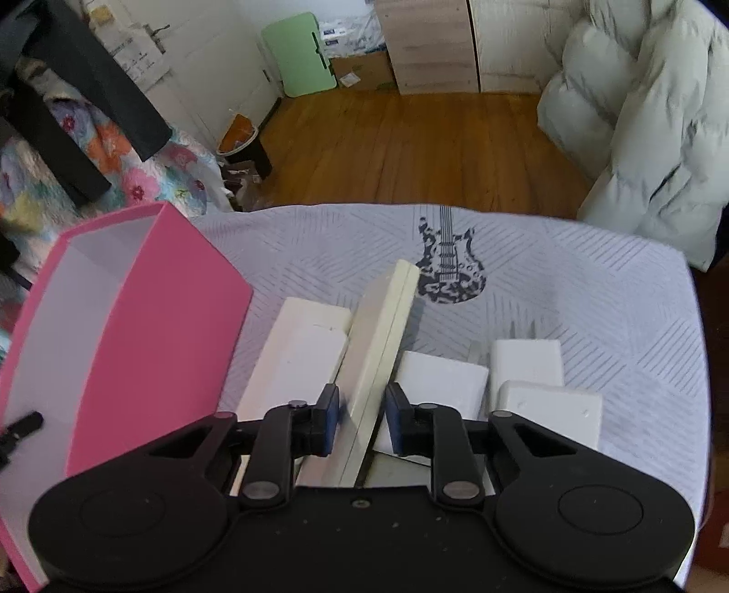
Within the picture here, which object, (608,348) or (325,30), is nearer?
(608,348)

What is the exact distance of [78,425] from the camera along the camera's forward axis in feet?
0.386

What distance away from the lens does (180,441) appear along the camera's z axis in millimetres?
76

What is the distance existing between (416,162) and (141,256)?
1.354 m

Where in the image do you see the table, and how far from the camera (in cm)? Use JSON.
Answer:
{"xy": [592, 292], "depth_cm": 18.9}

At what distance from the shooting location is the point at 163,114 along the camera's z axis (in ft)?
3.734

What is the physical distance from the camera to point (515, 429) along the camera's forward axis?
8.1 cm

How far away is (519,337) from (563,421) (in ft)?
0.227

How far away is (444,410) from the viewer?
9.3 centimetres

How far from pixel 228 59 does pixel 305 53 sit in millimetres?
499

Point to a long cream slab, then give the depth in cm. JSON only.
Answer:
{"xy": [385, 342], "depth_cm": 15.1}

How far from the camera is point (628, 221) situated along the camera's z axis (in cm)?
45.1

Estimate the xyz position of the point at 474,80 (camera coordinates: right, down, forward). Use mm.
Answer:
(604, -1246, 1401)

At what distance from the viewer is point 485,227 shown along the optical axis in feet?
0.762

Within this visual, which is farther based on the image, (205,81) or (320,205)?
(205,81)

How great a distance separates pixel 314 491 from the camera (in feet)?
0.190

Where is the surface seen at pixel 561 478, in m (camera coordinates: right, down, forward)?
(0.041, 0.033, 0.055)

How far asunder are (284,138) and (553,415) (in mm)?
1969

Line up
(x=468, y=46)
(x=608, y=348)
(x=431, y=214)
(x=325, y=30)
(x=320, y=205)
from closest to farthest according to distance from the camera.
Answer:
(x=608, y=348) → (x=431, y=214) → (x=320, y=205) → (x=468, y=46) → (x=325, y=30)
